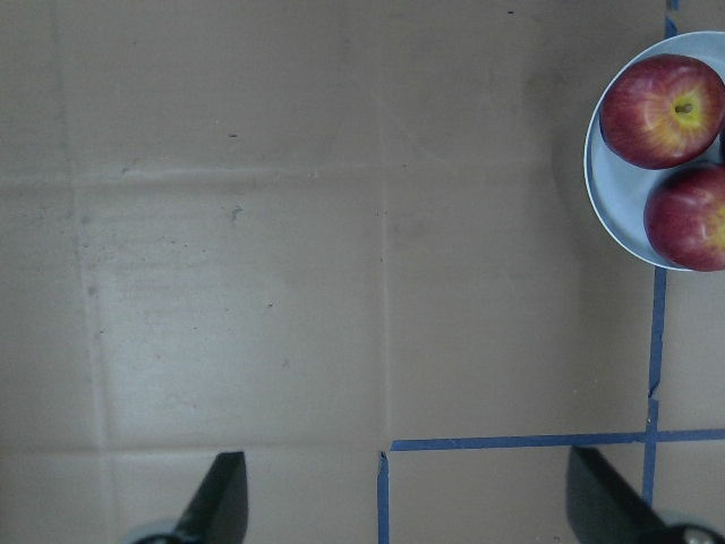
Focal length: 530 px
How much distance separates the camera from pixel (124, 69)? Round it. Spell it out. Forty-one centimetres
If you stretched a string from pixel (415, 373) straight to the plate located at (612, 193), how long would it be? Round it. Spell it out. Twenty-two centimetres
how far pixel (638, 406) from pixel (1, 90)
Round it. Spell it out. Fifty-nine centimetres
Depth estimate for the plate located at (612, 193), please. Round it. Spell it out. Forty-two centimetres
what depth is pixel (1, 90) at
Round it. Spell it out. Forty-one centimetres
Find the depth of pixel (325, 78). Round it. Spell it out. Forty-one centimetres
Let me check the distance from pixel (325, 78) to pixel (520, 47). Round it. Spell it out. Fifteen centimetres
